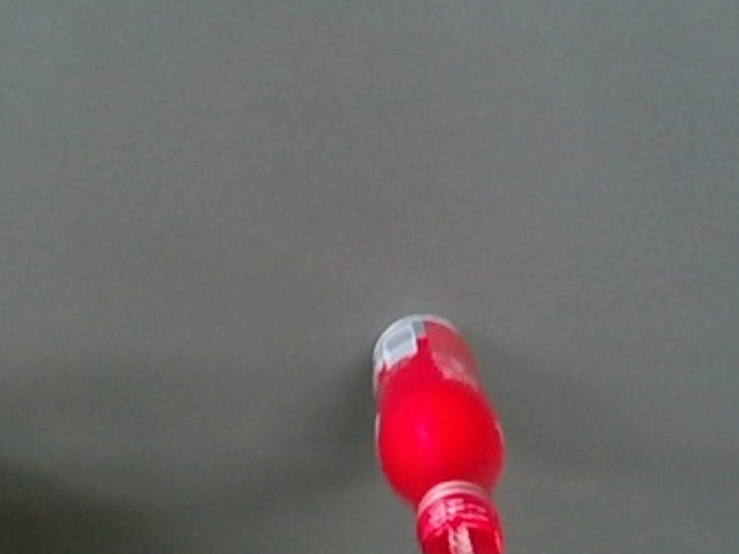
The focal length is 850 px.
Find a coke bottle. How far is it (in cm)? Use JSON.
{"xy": [438, 427], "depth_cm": 32.8}
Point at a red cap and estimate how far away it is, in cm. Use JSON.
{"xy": [458, 519], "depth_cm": 28.8}
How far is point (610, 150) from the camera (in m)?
0.41
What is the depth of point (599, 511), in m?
0.48
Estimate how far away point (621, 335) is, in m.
0.45
